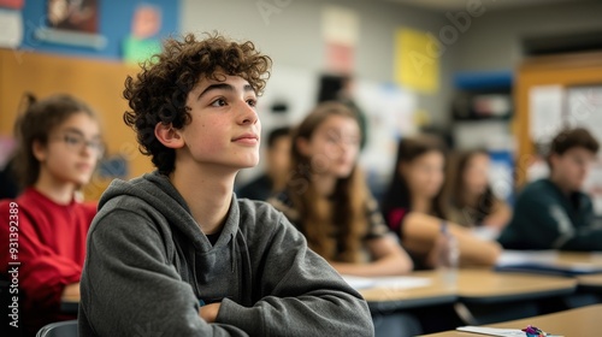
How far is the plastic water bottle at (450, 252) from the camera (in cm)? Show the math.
Endpoints: (445, 221), (452, 276)
Actual size ≈ 25.2 cm
Size in the image = √((452 − 445)² + (276 − 221)²) = 55 px
Focal length ≈ 770 px
Depth = focal length × actual size / size in the image = 770 × 25.2 / 55 = 352.8 cm
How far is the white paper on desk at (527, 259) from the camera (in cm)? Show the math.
Endpoints: (497, 259), (558, 253)
Actual size ≈ 30.1 cm
Size in the image = √((558 − 497)² + (259 − 253)²) = 61 px
Depth = focal length × actual size / size in the image = 770 × 30.1 / 61 = 380.0 cm
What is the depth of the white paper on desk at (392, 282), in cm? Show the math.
Endpoints: (345, 281), (431, 282)
Actual size ≈ 31.0 cm
Size in the image = √((431 − 345)² + (282 − 281)²) = 86 px
Depth = focal length × actual size / size in the image = 770 × 31.0 / 86 = 277.6 cm
